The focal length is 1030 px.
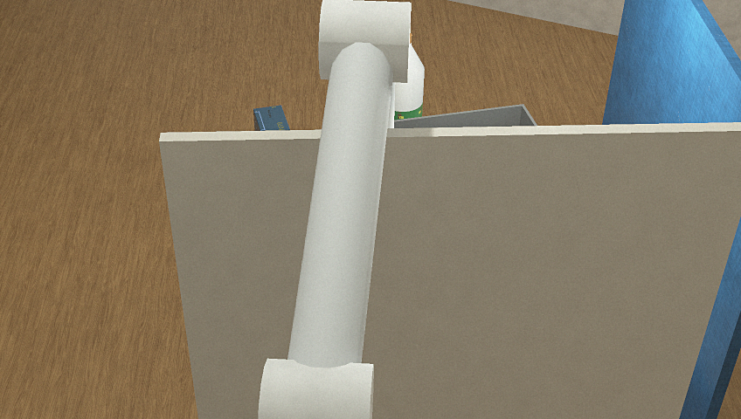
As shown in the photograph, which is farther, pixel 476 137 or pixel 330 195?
pixel 476 137

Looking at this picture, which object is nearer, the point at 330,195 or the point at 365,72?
the point at 330,195

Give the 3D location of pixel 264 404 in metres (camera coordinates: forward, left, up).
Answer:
(1.022, 0.105, -0.193)

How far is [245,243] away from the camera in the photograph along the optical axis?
56.51 inches

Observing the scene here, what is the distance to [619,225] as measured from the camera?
1.45m

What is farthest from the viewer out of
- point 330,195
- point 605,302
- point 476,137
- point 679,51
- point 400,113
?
point 400,113

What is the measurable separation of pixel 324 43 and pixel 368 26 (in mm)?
57

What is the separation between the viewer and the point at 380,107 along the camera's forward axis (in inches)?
48.37

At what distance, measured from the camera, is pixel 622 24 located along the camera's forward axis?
7.044 feet

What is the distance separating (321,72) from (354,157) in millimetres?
163

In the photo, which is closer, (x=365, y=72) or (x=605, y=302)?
(x=365, y=72)

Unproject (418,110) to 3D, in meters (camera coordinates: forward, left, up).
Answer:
(2.159, -0.099, 0.207)

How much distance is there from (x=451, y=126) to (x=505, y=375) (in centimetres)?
66.0

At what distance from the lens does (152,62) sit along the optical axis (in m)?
4.37

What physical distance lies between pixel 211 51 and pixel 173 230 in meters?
3.14

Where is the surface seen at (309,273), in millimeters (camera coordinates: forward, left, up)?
(1114, 65, -69)

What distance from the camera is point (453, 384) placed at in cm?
164.1

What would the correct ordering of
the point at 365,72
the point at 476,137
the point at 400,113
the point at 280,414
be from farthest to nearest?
the point at 400,113
the point at 476,137
the point at 365,72
the point at 280,414

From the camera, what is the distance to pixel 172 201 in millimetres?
1383

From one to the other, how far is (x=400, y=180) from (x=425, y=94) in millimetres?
2857

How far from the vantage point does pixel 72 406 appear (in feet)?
9.54

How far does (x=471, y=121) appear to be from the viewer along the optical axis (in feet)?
7.00

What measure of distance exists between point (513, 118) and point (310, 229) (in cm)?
108.7
